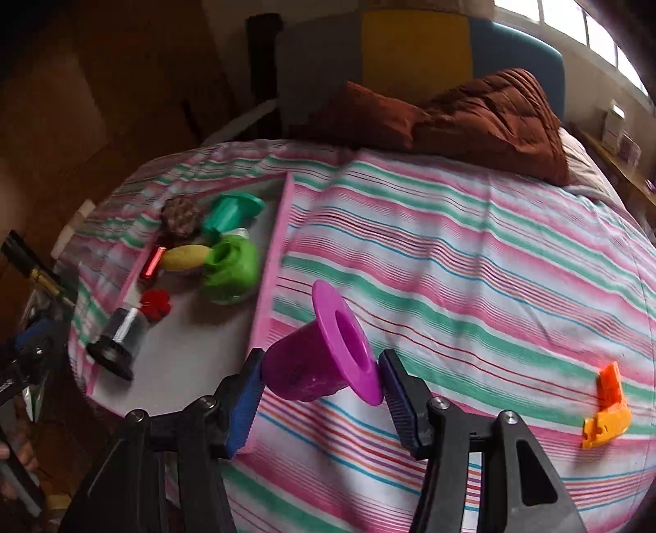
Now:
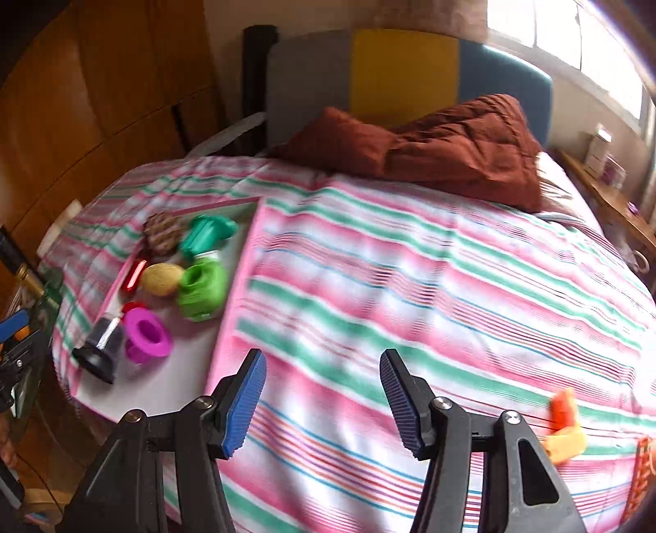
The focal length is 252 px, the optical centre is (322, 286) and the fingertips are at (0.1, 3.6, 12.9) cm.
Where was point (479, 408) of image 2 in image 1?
[534, 385]
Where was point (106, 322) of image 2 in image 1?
[123, 313]
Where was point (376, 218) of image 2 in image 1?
[411, 190]
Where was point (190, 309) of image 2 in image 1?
[219, 291]
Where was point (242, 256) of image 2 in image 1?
[273, 234]
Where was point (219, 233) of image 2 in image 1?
[245, 211]
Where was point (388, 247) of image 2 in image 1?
[428, 218]
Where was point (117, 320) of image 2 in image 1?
[135, 311]
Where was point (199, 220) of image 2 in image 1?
[221, 198]
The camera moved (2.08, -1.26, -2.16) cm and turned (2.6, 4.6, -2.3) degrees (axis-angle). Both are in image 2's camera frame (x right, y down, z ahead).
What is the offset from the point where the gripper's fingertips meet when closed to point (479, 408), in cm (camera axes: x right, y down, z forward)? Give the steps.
Match in image 1: (534, 385)
Lens distortion: too large to triangulate
Depth ≈ 16.8 cm
Right of the camera ≈ 13.6 cm
Down from the camera ≈ 10.6 cm
From the fingertips = (right, down, depth) − fingertips = (13.6, 10.6, 16.8) − (0.1, 3.6, 12.9) = (13.5, 7.0, 3.9) cm
Would closing now pinch that exact spot? no
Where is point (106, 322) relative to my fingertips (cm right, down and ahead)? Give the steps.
Match in image 1: (123, 313)
Lens distortion: too large to triangulate
Depth ≈ 19.7 cm
Right of the camera ≈ -23.4 cm
Down from the camera ≈ 4.0 cm
From the fingertips = (right, down, depth) − fingertips = (-23.4, 4.0, 19.7) − (0.1, 3.6, 12.9) = (-23.5, 0.4, 6.8) cm
Would closing now pinch that exact spot? no
